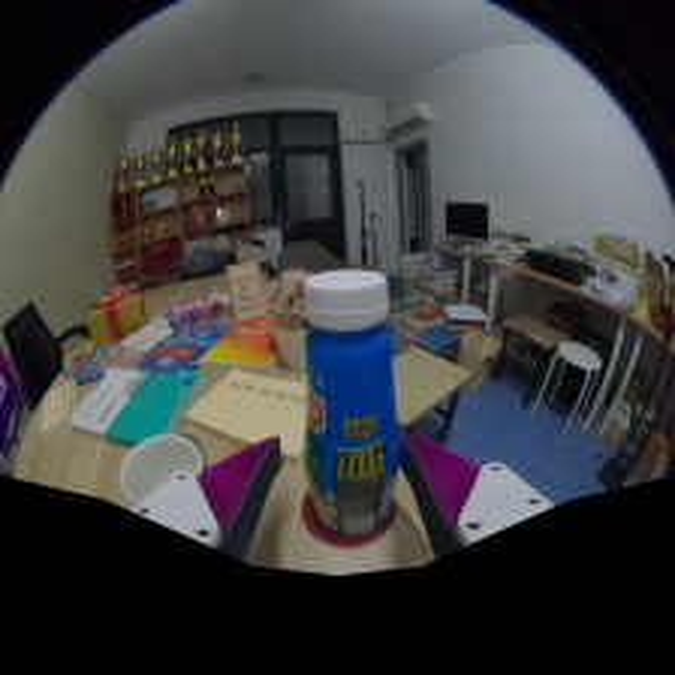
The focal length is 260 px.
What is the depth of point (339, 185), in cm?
317.6
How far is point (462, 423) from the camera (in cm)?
130.6
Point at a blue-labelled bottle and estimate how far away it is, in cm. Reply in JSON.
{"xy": [354, 459], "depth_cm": 12.6}
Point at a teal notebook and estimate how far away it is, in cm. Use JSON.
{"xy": [161, 405], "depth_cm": 32.2}
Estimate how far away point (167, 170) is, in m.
2.102
